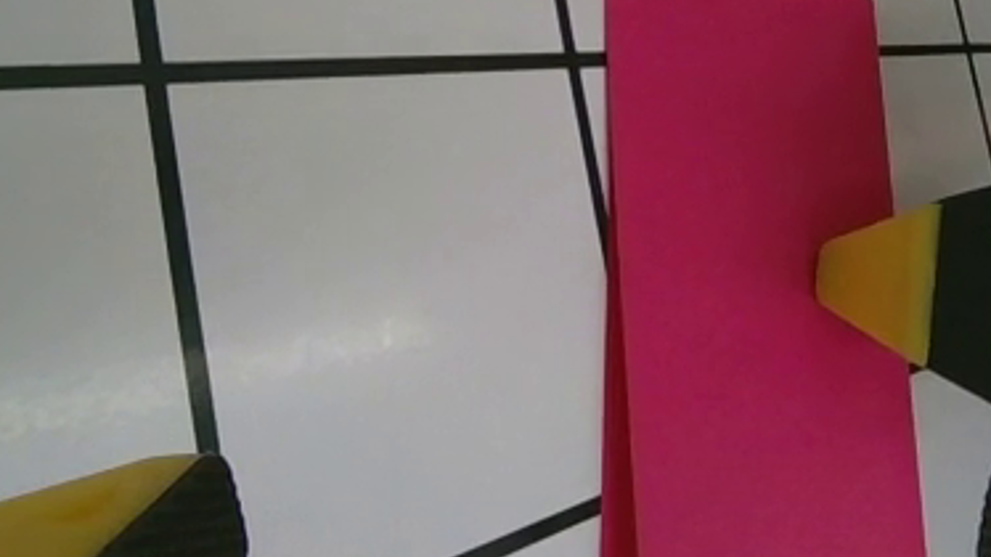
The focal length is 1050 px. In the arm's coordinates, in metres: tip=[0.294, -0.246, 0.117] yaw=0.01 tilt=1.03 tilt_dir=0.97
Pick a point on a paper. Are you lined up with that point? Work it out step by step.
Paper: at (761, 359)
Going straight down, the gripper lands at: (150, 490)
Gap right in the picture ≈ 0.138 m
Gap up in the picture ≈ 0.030 m
Picture right, in the arm's axes = (cos(yaw), sin(yaw)) = (cos(0.01), sin(0.01)) = (1.000, 0.010)
Picture up, in the arm's axes = (-sin(yaw), cos(yaw)) = (-0.010, 1.000)
Move = gap right × picture right + gap up × picture up = 0.138 × (1.000, 0.010) + 0.030 × (-0.010, 1.000) = (0.138, 0.031) m
Goal = tip + move = (0.294, -0.246) + (0.138, 0.031) = (0.432, -0.215) m
Distance to move = √(0.138² + 0.031²) = 0.141 m
Lined up (within 0.02 m)? 0.141 ≥ 0.02, so no
